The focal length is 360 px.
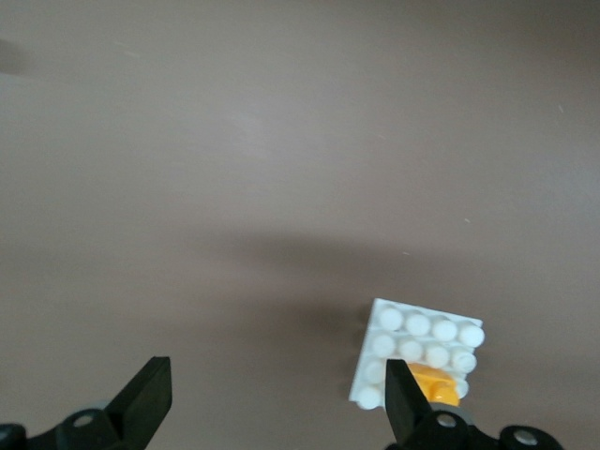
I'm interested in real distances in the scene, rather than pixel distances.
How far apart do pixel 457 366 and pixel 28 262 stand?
496 mm

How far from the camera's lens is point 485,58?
1.269 feet

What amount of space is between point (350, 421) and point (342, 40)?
0.43 meters

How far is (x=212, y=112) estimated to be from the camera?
388mm

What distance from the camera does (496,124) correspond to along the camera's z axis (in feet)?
1.30

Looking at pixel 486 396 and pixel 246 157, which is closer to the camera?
pixel 246 157

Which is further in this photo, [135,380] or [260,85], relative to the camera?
[260,85]

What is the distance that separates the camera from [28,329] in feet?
1.36

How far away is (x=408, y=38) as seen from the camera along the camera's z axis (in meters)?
0.38

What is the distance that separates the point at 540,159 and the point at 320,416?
39.1 centimetres

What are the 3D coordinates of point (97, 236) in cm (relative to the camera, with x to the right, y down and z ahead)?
(-22.9, 0.8, 40.2)

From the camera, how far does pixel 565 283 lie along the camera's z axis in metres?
0.42

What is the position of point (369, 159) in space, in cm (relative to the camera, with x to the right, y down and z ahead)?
(7.3, -7.6, 39.8)

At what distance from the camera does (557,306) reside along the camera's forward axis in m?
0.42

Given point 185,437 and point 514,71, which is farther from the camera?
point 185,437

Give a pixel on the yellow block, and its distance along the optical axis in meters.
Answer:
(439, 383), 0.382 meters

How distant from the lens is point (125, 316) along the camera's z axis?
414 mm

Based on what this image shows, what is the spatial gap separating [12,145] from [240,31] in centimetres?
27.4
